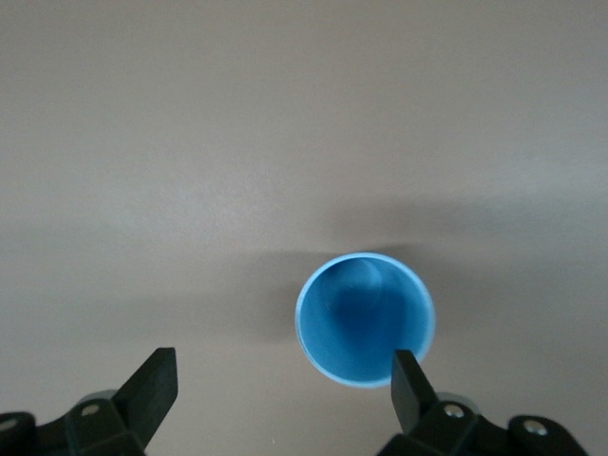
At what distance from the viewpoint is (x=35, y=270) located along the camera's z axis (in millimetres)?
334

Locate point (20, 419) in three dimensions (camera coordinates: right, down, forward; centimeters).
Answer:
(-8.1, 5.3, 10.4)

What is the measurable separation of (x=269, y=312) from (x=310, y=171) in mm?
128

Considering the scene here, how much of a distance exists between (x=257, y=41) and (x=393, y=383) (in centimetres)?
28.8

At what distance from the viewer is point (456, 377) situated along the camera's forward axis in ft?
1.05

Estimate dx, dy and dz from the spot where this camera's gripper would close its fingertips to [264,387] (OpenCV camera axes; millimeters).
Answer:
(-28, 77, 165)

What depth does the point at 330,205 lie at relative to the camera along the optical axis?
0.32 meters

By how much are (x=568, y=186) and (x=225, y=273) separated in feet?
0.99

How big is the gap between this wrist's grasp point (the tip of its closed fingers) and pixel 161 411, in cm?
5.2

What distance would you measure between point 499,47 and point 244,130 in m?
0.22

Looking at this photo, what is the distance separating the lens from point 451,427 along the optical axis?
99 millimetres

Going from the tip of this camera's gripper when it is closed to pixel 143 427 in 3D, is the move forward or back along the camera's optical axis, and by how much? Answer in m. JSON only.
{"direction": "back", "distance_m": 0.041}

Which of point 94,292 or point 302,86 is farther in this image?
point 94,292

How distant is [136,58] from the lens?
31.8 cm

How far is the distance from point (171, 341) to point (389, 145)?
0.850 feet

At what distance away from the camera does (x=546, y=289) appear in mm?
311

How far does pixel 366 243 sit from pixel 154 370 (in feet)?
0.71

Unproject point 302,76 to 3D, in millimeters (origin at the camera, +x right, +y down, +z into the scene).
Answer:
(-4, -132, 312)

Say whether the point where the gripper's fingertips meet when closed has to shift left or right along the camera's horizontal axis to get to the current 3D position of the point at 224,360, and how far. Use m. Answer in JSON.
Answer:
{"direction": "left", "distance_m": 0.064}

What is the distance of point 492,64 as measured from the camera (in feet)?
0.99

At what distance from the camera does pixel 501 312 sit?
12.39 inches

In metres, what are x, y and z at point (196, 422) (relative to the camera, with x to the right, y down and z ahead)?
(-0.101, 0.174, 0.335)

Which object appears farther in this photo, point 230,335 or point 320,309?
point 230,335

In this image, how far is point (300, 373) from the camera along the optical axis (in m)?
0.33
